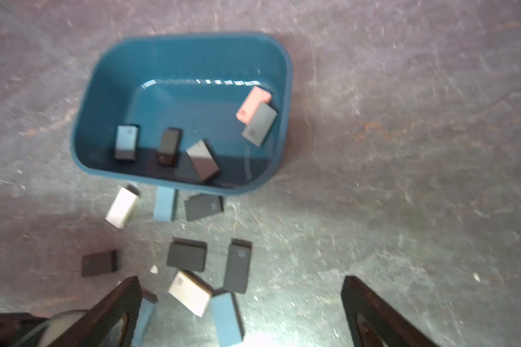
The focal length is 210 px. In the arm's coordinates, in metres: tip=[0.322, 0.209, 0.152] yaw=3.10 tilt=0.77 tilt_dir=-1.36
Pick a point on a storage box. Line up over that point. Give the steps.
Storage box: pixel (173, 57)
Going straight down, the gripper lands at: (271, 259)
Offset right in the picture ≈ -0.114 m
Offset up in the picture ≈ 0.228 m
Picture right, in the arm's axes = (cos(yaw), sin(yaw)) = (cos(3.10), sin(3.10)) = (-0.999, 0.042)
Picture up, in the arm's axes = (-sin(yaw), cos(yaw)) = (-0.042, -0.999)
Move = offset right × picture right + offset up × picture up = -0.114 × (-0.999, 0.042) + 0.228 × (-0.042, -0.999) = (0.104, -0.233) m
Target = tip + move = (0.322, 0.209) + (0.104, -0.233) = (0.426, -0.024) m
Distance to move = √(0.104² + (-0.233)²) = 0.255 m
Already lined up (within 0.02 m)? 0.255 ≥ 0.02, so no
